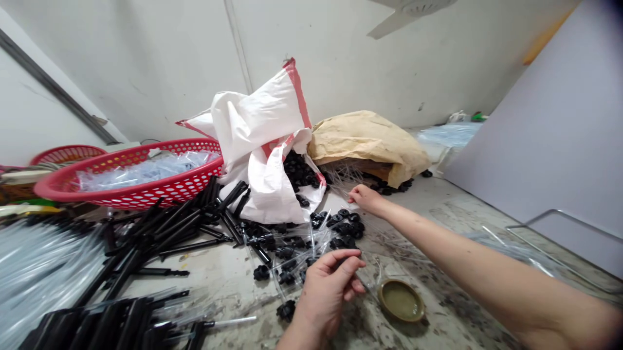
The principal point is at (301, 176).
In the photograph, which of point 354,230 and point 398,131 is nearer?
point 354,230

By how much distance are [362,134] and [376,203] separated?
352mm

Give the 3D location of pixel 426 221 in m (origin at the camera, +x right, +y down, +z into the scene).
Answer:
(0.197, 0.094, 0.245)

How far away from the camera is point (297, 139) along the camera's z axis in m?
0.53

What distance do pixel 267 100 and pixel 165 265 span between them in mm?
512

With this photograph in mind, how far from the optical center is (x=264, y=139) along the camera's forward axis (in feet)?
1.27

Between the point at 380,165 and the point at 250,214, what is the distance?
49.6 centimetres

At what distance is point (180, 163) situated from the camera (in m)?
0.54

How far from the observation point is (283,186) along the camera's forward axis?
278mm

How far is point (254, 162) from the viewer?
0.37 meters

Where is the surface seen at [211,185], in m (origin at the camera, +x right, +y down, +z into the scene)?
(-0.253, 0.032, 0.431)

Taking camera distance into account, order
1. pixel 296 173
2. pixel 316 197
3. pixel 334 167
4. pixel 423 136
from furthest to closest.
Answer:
pixel 423 136, pixel 334 167, pixel 296 173, pixel 316 197

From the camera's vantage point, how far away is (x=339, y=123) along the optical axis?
1.906 ft

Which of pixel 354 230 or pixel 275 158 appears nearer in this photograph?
pixel 275 158

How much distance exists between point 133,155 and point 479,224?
111.3 cm

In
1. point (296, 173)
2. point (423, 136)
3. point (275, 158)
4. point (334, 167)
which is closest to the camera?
point (275, 158)

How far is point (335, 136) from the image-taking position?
486mm

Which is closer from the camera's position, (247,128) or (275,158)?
(275,158)

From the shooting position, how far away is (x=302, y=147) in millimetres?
507

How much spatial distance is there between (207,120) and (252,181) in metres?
0.29

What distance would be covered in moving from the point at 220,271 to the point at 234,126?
1.361ft

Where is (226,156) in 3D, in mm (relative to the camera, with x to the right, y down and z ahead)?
(-206, -76, 421)

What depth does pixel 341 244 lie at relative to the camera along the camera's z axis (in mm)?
323
